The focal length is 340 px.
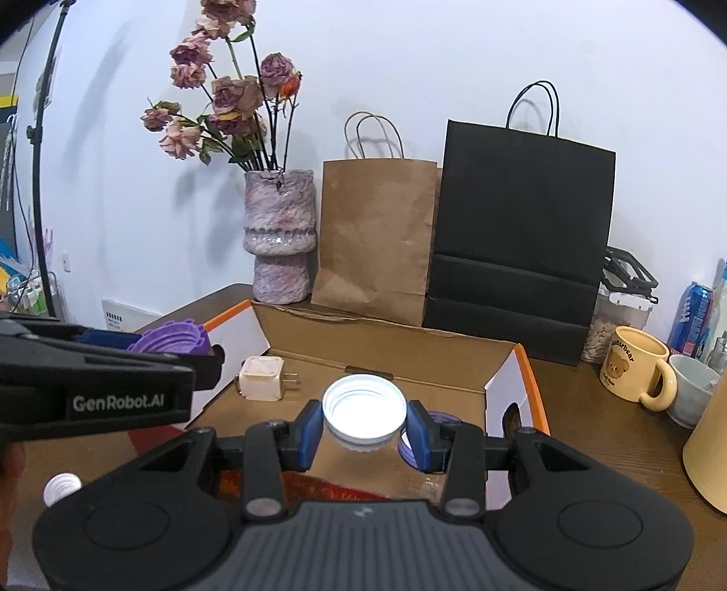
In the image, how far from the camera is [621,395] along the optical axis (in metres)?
0.362

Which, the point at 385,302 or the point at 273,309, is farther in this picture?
the point at 385,302

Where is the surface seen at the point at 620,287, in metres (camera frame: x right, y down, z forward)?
(0.373, -0.061, 0.387)

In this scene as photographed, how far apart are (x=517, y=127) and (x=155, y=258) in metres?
0.959

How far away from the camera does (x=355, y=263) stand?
1.868 feet

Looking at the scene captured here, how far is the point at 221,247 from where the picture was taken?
0.739 metres

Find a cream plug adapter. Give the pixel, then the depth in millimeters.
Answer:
[261,377], 329 millimeters

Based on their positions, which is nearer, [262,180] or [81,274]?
[262,180]

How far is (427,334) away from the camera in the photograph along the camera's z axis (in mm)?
368

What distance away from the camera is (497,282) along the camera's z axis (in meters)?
0.455

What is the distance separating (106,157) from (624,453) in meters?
1.449

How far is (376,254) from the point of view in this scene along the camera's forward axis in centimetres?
54.6

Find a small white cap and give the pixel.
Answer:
[62,487]

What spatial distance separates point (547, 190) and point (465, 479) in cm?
45.1

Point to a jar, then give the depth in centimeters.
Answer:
[615, 323], 41.3 centimeters

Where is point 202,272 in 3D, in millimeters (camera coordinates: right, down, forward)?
(-417, -144, 788)

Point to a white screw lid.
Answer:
(363, 409)

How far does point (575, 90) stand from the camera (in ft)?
1.247

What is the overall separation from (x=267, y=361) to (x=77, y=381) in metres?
0.295

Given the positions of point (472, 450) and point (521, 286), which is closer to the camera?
point (472, 450)

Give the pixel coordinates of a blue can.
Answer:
[693,313]

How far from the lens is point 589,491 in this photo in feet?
0.173

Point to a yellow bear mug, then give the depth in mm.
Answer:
[636, 371], 342 mm
